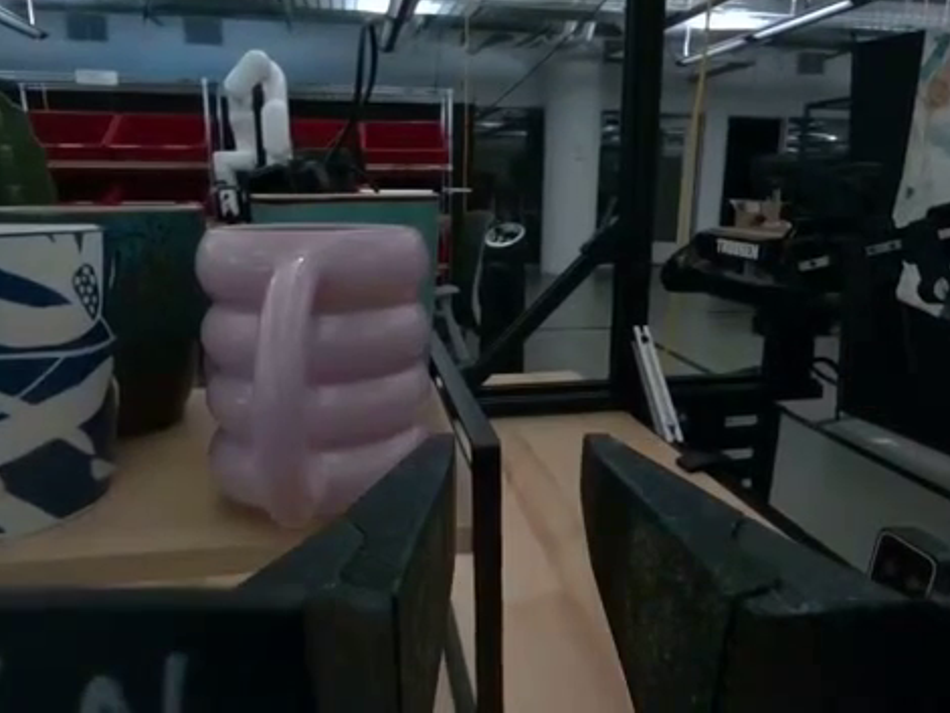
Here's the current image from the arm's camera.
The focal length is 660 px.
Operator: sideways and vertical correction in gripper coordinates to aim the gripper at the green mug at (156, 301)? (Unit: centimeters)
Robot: left: 15.8 cm; down: 2.5 cm
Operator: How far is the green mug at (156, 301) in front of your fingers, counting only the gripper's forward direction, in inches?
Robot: approximately 7.9 in
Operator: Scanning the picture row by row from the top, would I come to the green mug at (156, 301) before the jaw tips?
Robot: yes
